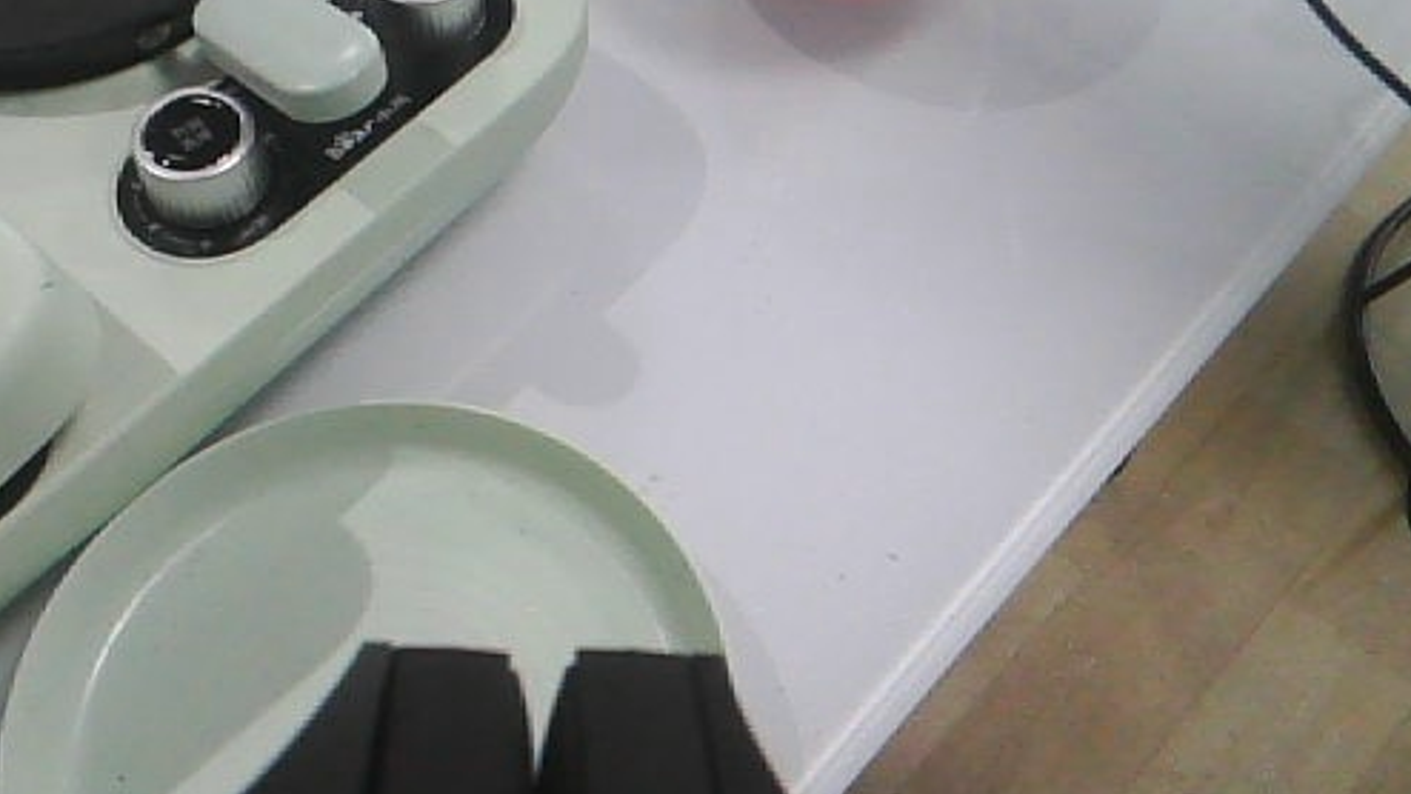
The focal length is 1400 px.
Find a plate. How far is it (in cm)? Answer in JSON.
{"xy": [407, 524], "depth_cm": 39.1}
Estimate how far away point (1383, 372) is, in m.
1.361
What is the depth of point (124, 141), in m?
0.392
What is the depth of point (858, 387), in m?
0.416
